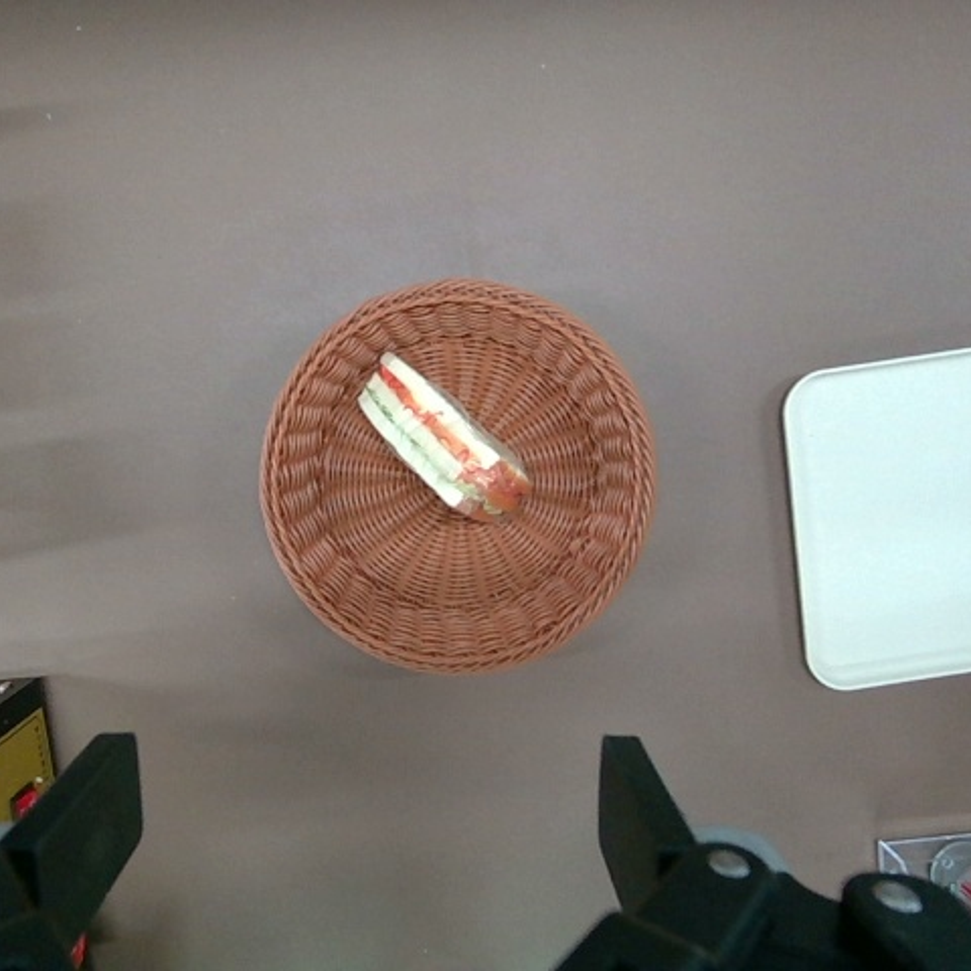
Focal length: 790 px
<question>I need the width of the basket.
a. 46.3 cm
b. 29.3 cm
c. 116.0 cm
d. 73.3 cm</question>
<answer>b.</answer>
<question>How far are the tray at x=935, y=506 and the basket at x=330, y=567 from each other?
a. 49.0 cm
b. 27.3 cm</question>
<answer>a.</answer>
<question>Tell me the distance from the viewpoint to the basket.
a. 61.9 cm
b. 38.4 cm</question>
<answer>a.</answer>
